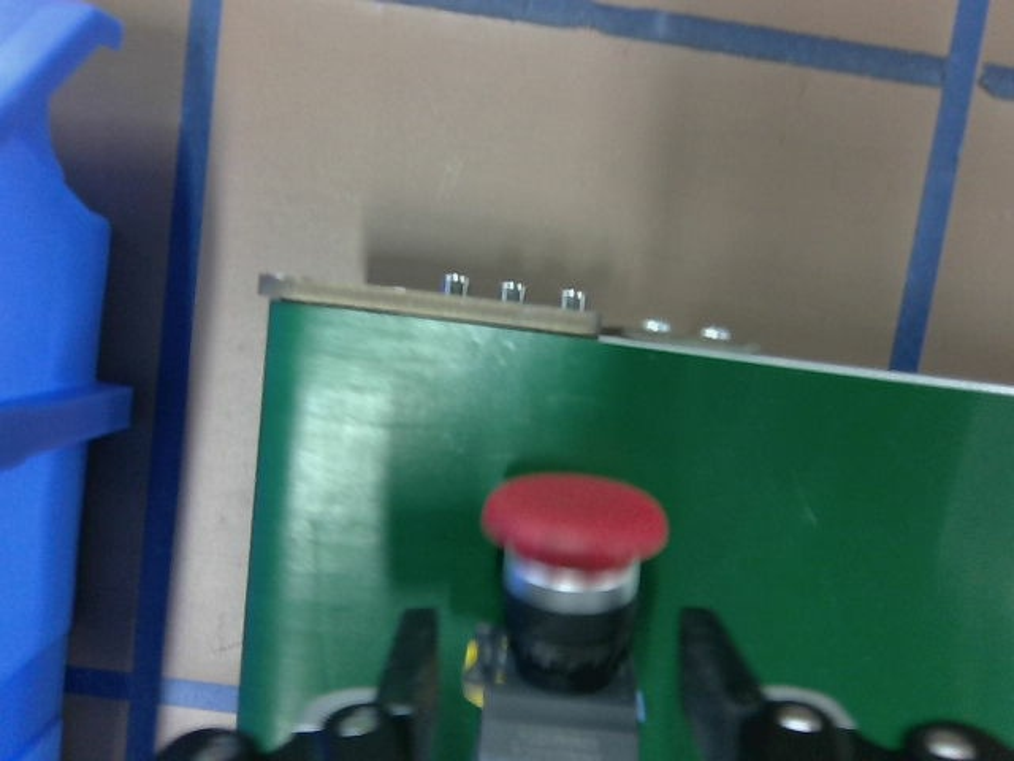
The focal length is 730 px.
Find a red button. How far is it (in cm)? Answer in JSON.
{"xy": [555, 519], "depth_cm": 14.9}
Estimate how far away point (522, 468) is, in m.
0.18
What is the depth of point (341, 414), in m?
0.18
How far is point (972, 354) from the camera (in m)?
0.25
